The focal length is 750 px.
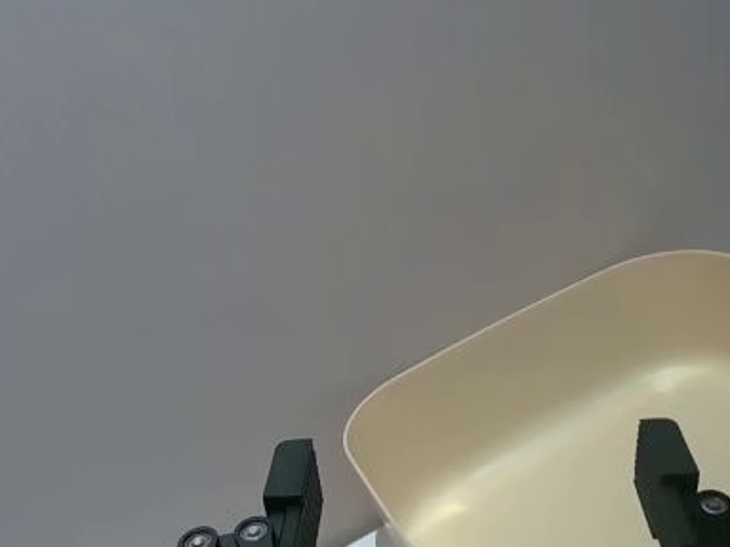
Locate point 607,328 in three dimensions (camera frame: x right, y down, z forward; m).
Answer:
(0.145, 0.033, 0.438)

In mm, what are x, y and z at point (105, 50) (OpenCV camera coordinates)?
(-106, -92, 325)

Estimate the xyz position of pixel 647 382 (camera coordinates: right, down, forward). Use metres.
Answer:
(0.172, 0.066, 0.440)

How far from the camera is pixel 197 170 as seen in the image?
1.145 ft

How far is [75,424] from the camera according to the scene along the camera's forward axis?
1.161 ft

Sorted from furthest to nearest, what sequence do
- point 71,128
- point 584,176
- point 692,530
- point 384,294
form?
point 584,176
point 384,294
point 71,128
point 692,530

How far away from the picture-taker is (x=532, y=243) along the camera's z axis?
0.422 meters

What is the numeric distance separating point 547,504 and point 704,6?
30.1 cm

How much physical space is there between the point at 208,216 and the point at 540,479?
8.61 inches

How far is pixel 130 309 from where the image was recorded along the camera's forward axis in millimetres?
352

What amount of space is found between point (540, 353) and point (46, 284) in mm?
256

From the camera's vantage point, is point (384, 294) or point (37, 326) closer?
point (37, 326)

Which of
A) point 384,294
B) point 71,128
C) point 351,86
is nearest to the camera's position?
point 71,128

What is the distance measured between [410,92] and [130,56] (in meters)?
0.130

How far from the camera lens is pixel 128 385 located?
35.9cm

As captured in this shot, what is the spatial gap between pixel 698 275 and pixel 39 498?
365 mm

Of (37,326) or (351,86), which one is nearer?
(37,326)

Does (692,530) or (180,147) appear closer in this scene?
(692,530)

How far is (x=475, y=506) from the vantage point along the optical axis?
1.283 ft

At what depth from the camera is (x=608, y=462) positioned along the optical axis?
1.285 ft

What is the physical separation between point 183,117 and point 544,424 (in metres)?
0.254

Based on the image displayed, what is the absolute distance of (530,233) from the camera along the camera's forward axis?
42.1cm

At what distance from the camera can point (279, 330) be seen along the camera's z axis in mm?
380
